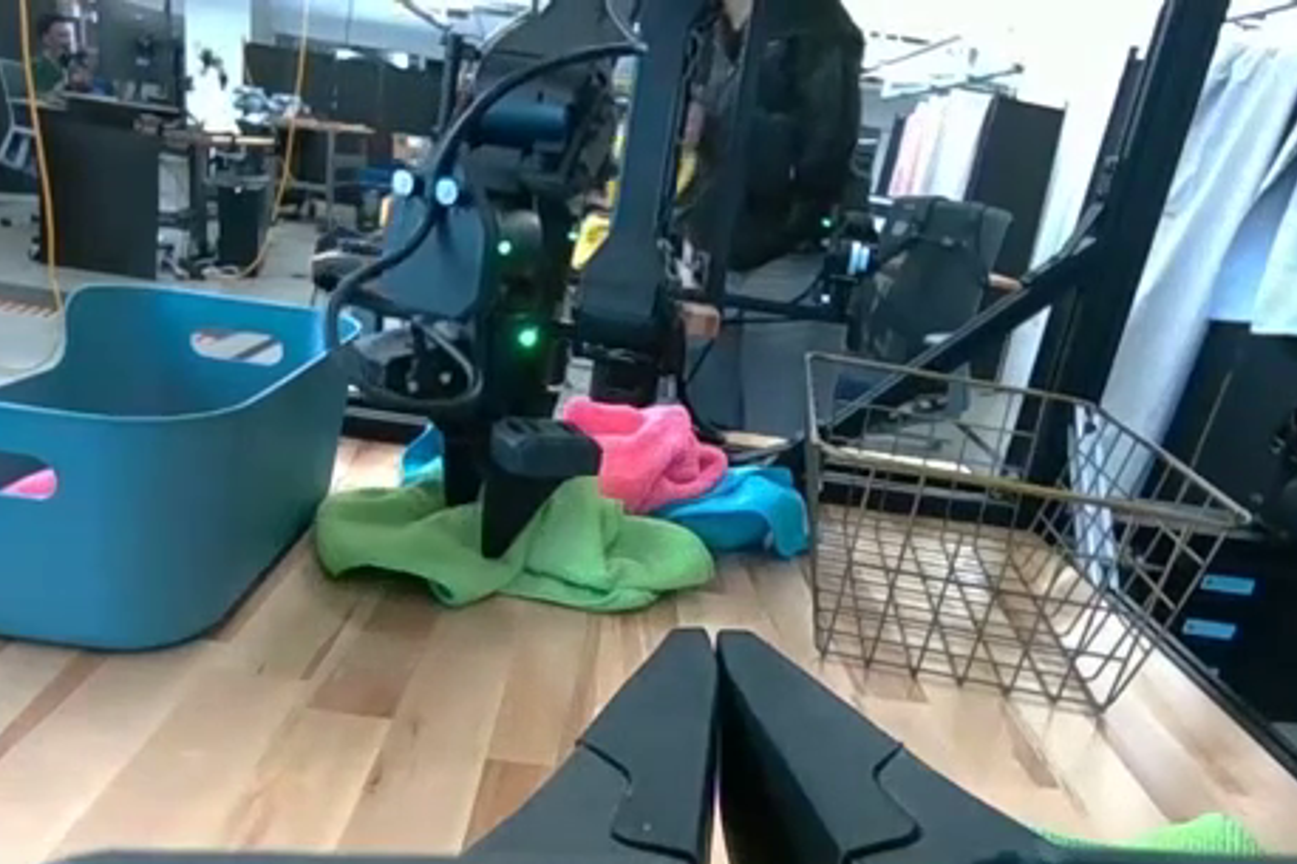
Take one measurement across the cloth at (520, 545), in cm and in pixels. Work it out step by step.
True span ≈ 22.6 cm
Edges: (318, 545), (703, 545)
Apparent span = 703 - 318 = 385 px
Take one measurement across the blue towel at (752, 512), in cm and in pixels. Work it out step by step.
True span ≈ 10.1 cm
Edges: (658, 512), (805, 512)
Apparent span = 805 - 658 = 147 px
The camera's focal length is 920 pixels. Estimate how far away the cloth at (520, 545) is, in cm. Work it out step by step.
Depth = focal length × true span / apparent span = 920 × 22.6 / 385 = 54.0 cm
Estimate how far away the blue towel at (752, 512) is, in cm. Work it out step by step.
Depth = focal length × true span / apparent span = 920 × 10.1 / 147 = 63.2 cm
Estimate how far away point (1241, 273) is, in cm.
302.9
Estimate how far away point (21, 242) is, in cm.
503.4
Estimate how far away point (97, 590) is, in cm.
40.1
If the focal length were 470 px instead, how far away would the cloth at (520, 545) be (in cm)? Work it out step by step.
Depth = focal length × true span / apparent span = 470 × 22.6 / 385 = 27.6 cm
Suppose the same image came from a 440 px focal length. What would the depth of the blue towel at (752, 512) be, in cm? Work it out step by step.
Depth = focal length × true span / apparent span = 440 × 10.1 / 147 = 30.2 cm
